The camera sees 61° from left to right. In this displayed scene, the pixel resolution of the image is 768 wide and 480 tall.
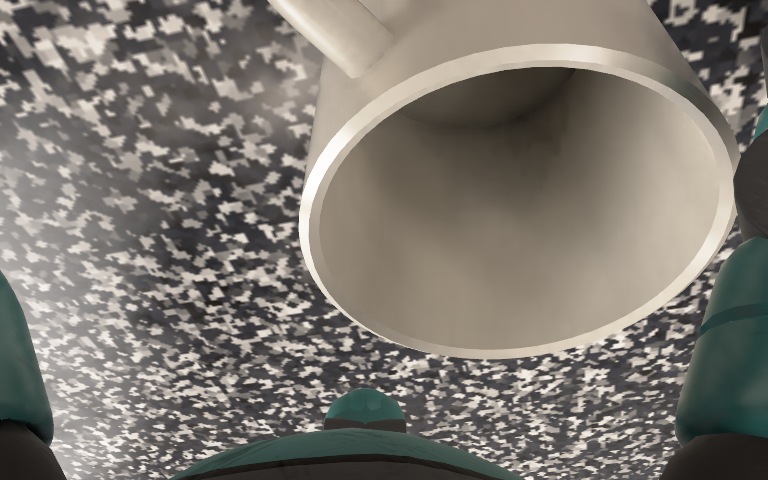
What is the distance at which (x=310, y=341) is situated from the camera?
316mm

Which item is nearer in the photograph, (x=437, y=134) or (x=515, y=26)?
(x=515, y=26)

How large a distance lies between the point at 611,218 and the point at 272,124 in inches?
4.62

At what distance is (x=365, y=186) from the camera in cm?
17.6

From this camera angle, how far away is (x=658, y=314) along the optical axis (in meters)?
0.302

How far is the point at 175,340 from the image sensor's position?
31.5 centimetres

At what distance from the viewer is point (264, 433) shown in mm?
382

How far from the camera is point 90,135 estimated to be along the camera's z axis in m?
0.228

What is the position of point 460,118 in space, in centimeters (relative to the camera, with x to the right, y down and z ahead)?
(2.5, -4.0, 21.6)

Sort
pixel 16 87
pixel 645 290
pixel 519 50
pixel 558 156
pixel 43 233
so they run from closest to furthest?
pixel 519 50 < pixel 645 290 < pixel 558 156 < pixel 16 87 < pixel 43 233

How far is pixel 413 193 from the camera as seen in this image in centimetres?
19.1

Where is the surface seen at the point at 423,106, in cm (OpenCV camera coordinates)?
(1.3, -4.3, 21.2)

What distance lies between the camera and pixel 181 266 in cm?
27.7

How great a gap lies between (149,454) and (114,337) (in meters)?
0.122

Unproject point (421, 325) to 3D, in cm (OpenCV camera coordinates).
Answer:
(0.9, 2.1, 16.0)

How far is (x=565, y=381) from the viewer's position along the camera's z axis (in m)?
0.343

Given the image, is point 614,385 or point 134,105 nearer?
point 134,105

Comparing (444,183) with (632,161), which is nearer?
(632,161)

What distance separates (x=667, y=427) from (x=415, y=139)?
26.8cm

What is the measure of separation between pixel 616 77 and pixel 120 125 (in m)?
0.160

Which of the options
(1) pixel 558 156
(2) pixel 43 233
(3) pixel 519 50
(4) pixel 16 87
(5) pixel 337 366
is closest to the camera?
(3) pixel 519 50

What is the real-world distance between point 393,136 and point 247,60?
5.2cm

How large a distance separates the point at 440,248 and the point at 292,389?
194 millimetres
